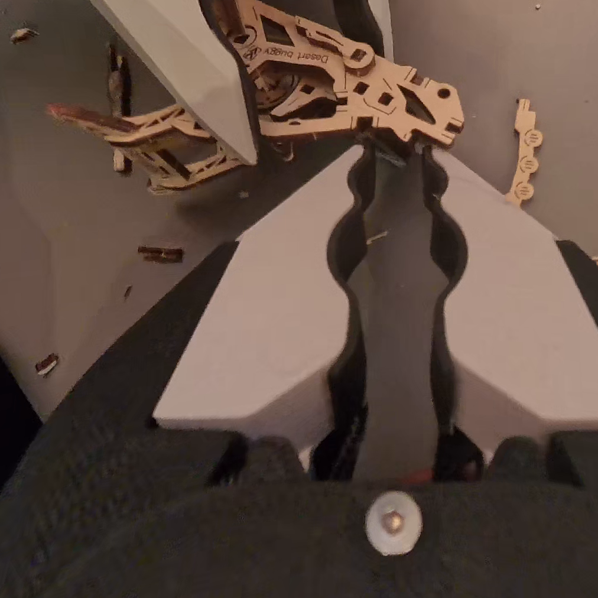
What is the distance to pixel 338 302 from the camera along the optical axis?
83mm

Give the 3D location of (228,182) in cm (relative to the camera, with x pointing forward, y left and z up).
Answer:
(18.9, 2.6, 4.7)

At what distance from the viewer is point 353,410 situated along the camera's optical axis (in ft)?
0.539

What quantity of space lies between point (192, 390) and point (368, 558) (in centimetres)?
3.3

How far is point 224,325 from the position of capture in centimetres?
8.3

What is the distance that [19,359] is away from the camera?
0.242 m

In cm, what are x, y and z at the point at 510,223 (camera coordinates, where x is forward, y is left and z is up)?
(9.1, -4.4, 1.5)

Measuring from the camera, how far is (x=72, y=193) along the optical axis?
0.740 feet

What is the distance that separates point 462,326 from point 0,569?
61 mm

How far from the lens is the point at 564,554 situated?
4.9 cm

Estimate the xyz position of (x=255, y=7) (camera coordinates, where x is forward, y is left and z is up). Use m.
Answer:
(0.134, 0.013, 0.087)

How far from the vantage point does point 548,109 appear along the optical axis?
0.132 meters

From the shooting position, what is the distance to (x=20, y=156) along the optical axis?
23.8 cm

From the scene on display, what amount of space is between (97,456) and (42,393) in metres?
0.184

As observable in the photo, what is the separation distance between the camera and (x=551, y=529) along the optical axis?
2.01 inches
